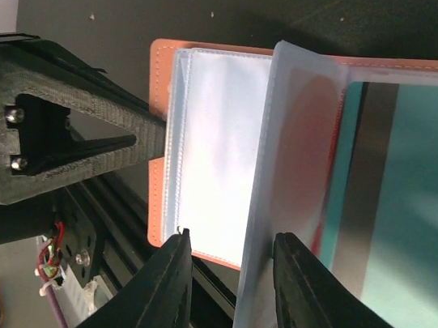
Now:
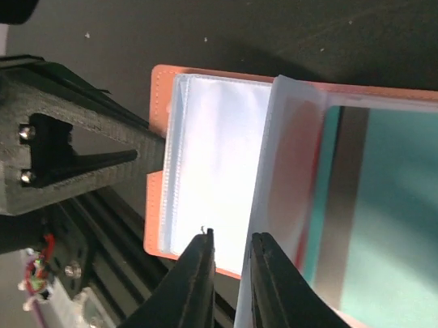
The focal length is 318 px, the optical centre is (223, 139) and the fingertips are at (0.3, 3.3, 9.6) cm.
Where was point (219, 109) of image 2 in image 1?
[224, 88]
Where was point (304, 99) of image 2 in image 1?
[316, 72]
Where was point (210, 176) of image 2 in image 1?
[216, 162]
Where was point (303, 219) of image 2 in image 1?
[319, 210]
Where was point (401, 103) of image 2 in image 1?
out of view
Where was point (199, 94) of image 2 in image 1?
[202, 71]
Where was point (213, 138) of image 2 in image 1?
[218, 120]
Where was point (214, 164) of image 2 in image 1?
[220, 150]
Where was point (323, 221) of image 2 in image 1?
[341, 211]
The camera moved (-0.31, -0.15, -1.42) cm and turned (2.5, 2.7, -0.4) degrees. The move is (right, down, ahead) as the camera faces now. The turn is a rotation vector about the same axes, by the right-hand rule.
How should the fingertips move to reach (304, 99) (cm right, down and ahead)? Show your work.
In image 1: (316, 72)
Lens distortion: small
With the camera's turn undone = (316, 72) rotated by (-2.5, -2.7, 0.4) degrees = (300, 88)
Parallax in y = 88 - 99 = -11 px
Pixels from centre = 88 - 139 = -51 px
Depth = (focal length × move down - pixels from centre × move ahead) / parallax = (318 × (-0.15) - (-51) × (-1.42)) / (-11) = (-47.7 - 72.42) / (-11) = -120.12 / (-11) = 10.9 cm
Right of the camera = (x - centre x) × depth / focal length = (304 - 223) × 10.9 / 318 = 2.8 cm
Down from the camera = (y - centre y) × depth / focal length = (99 - 139) × 10.9 / 318 = -1.4 cm
Offset = (right, down, depth) - fingertips = (2.8, -1.4, 10.9) - (0.3, 3.3, 9.6) = (2.5, -4.7, 1.3) cm
Between the fingers? no
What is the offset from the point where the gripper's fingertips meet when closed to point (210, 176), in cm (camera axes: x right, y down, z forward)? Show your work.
In image 1: (216, 162)
Lens distortion: small
With the camera's turn undone = (216, 162) rotated by (-2.5, -2.7, 0.4) degrees = (201, 176)
Parallax in x = 201 - 210 = -9 px, too small to triangulate
Estimated depth ≈ 15.2 cm
Right of the camera = (x - centre x) × depth / focal length = (210 - 223) × 15.2 / 318 = -0.6 cm
Down from the camera = (y - centre y) × depth / focal length = (176 - 139) × 15.2 / 318 = 1.8 cm
Offset = (right, down, depth) - fingertips = (-0.6, 1.8, 15.2) - (0.3, 3.3, 9.6) = (-0.9, -1.5, 5.6) cm
Between the fingers? no
